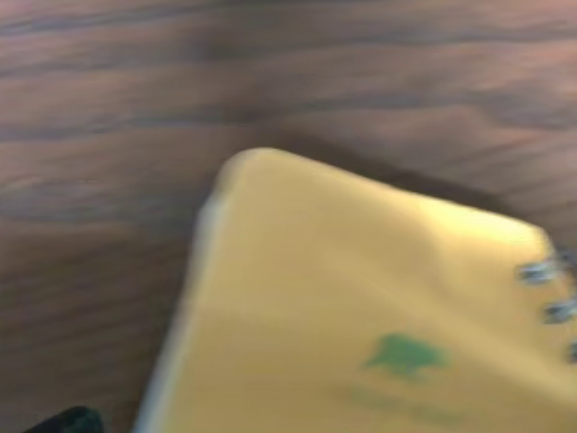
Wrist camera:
The range from the camera to the spot at 229,298 is 4.3 inches.
From the lens, the spot at 270,107 is about 4.8 inches away.
Straight-line distance, the spot at 168,410 to the spot at 132,151: 2.1 inches.
The spot at 168,410 appears at a camera distance of 4.2 inches.
